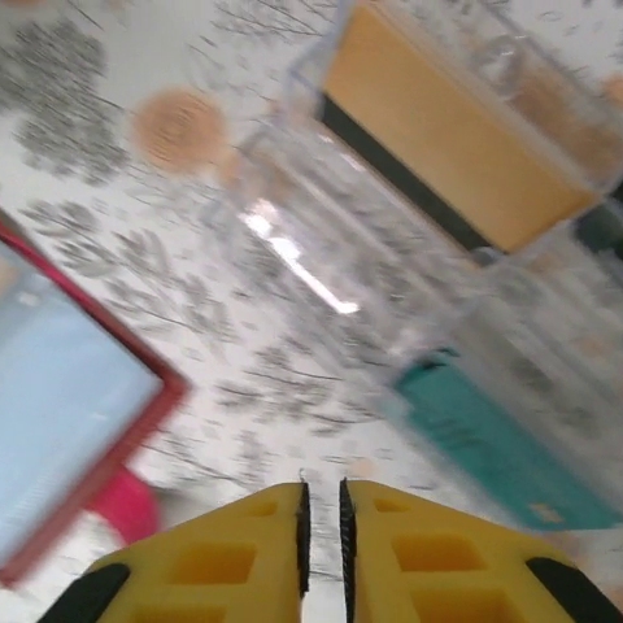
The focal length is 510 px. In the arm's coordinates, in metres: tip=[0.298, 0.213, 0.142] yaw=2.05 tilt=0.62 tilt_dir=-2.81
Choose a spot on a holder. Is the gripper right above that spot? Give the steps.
Holder: at (5, 390)
Going straight down, the gripper lands at: (293, 445)
Error right in the picture ≈ -0.116 m
Error up in the picture ≈ 0.026 m
Picture right, in the arm's axes = (cos(yaw), sin(yaw)) = (cos(2.05), sin(2.05)) = (-0.461, 0.887)
Picture up, in the arm's axes = (-sin(yaw), cos(yaw)) = (-0.887, -0.461)
Move = error right × picture right + error up × picture up = -0.116 × (-0.461, 0.887) + 0.026 × (-0.887, -0.461) = (0.030, -0.115) m
Target = tip + move = (0.298, 0.213) + (0.030, -0.115) = (0.328, 0.098) m
Distance to move = √(0.030² + (-0.115)²) = 0.119 m
Lined up (within 0.02 m)? 0.119 ≥ 0.02, so no
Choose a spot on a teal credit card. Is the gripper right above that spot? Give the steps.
Teal credit card: at (499, 435)
Going straight down, the gripper lands at: (293, 445)
Error right in the picture ≈ 0.073 m
Error up in the picture ≈ 0.005 m
Picture right, in the arm's axes = (cos(yaw), sin(yaw)) = (cos(2.05), sin(2.05)) = (-0.461, 0.887)
Picture up, in the arm's axes = (-sin(yaw), cos(yaw)) = (-0.887, -0.461)
Move = error right × picture right + error up × picture up = 0.073 × (-0.461, 0.887) + 0.005 × (-0.887, -0.461) = (-0.038, 0.062) m
Target = tip + move = (0.298, 0.213) + (-0.038, 0.062) = (0.260, 0.275) m
Distance to move = √((-0.038)² + 0.062²) = 0.073 m
Lined up (within 0.02 m)? 0.073 ≥ 0.02, so no
